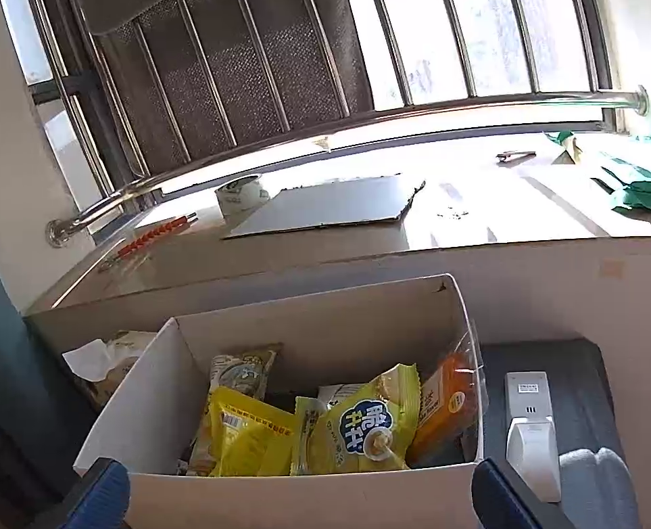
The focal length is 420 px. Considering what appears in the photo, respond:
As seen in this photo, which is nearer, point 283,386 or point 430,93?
point 283,386

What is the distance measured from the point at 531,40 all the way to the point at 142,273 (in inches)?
31.80

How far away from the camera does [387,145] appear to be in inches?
36.14

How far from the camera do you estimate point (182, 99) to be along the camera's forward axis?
855 millimetres

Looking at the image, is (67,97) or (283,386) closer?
(283,386)

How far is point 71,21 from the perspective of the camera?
852 millimetres

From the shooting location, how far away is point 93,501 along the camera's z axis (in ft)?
0.239

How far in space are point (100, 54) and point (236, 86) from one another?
14.97 inches

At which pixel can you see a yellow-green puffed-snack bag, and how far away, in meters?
[362,423], 0.252 meters

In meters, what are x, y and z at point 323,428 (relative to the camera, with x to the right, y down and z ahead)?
(-0.001, 0.120, 0.289)

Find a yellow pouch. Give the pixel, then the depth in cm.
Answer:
(249, 433), 30.1 cm

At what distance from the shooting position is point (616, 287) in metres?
0.372

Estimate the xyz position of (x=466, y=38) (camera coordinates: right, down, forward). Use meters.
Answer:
(0.264, -0.435, 0.670)

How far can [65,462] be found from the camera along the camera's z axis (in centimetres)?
61.4

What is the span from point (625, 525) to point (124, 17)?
1.121 m

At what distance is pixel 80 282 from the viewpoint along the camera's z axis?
681 mm

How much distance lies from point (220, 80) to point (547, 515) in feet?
3.005

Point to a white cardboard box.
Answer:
(305, 525)

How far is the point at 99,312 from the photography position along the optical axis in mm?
563

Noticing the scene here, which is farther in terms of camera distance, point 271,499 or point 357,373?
point 357,373
